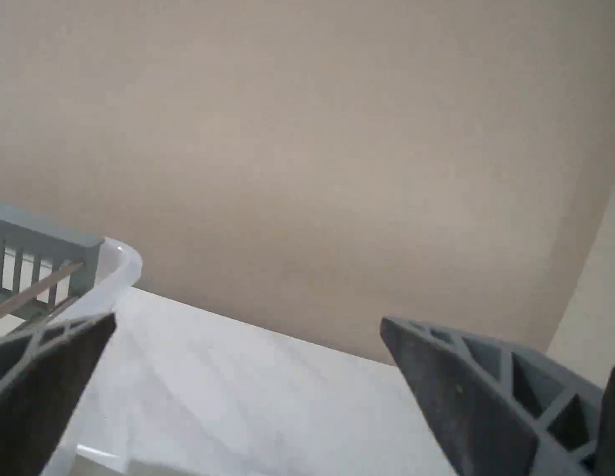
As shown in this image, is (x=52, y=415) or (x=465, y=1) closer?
(x=52, y=415)

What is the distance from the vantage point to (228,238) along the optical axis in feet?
3.31

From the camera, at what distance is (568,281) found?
1032 mm

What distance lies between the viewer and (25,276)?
34.3cm

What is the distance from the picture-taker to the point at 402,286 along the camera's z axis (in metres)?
1.04

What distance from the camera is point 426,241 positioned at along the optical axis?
1.01 meters

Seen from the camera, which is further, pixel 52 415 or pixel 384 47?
pixel 384 47

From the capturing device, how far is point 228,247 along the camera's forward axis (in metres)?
1.02

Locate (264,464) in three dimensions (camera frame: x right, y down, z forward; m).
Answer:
(-0.046, 0.262, 0.463)

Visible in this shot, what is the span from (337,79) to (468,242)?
19.57 inches

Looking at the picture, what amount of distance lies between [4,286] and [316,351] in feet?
1.77

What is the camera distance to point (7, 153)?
0.95 metres

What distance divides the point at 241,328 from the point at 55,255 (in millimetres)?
464

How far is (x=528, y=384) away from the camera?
82 millimetres

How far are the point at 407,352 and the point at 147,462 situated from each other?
0.42 metres

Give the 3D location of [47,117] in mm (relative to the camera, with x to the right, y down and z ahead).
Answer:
(-660, -304, 926)

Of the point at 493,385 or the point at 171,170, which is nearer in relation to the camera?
the point at 493,385

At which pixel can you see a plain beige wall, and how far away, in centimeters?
(305, 57), 90.0 centimeters
